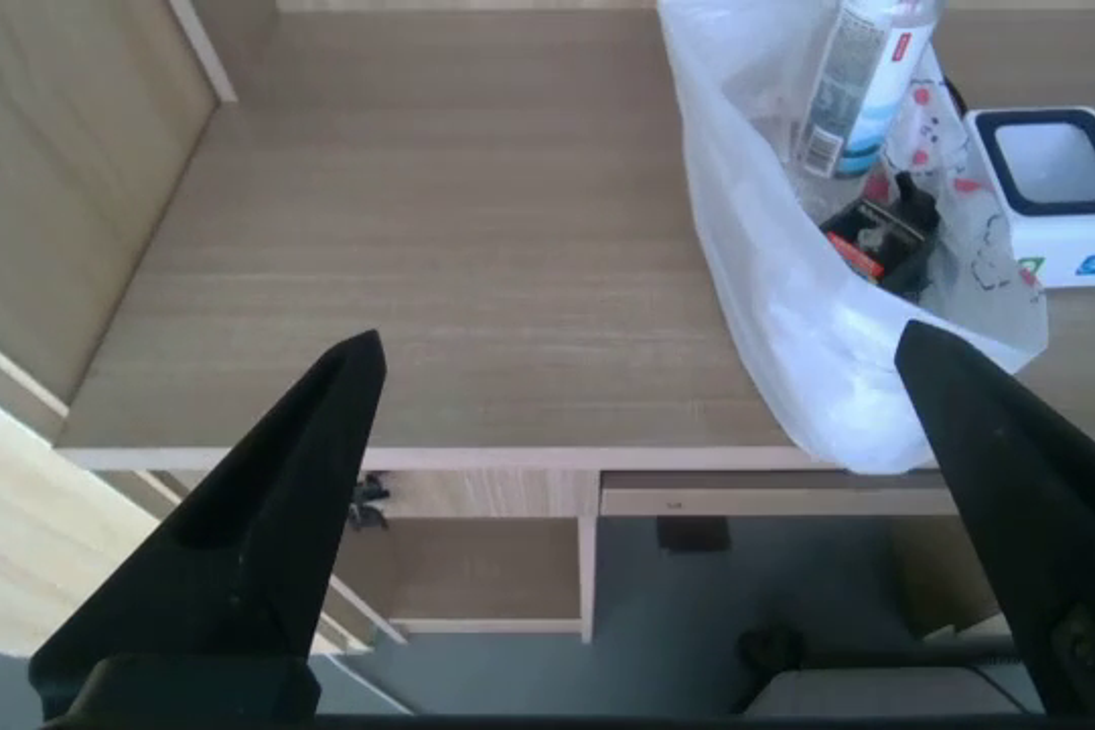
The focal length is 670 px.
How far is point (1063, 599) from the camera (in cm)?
8.7
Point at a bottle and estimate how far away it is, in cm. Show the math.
Position in the image: (881, 37)
Opposite edges: (815, 83), (893, 117)
Size in pixels = √((893 - 815)² + (117 - 83)²) = 85 px
Real size ≈ 5.1 cm
Distance from the camera = focal length · real size / size in pixels = 670 · 5.1 / 85 = 40.2 cm
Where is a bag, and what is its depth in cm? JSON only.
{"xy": [816, 323], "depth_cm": 30.8}
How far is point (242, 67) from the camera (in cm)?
56.3
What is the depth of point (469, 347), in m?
0.420
